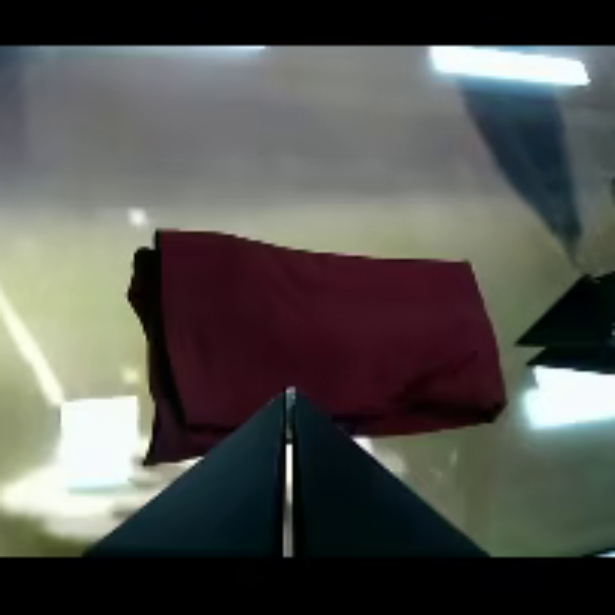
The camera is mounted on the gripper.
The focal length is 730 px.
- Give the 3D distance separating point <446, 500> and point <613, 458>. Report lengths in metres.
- Somewhere around 0.200 m.
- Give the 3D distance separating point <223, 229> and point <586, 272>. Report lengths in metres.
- Somewhere around 0.406 m.
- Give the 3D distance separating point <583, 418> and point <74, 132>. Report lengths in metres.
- Somewhere around 0.537 m.
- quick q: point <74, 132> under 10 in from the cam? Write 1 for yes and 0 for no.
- 0
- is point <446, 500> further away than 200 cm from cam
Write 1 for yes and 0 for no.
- 0
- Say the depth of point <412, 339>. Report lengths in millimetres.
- I'd say 659 mm.
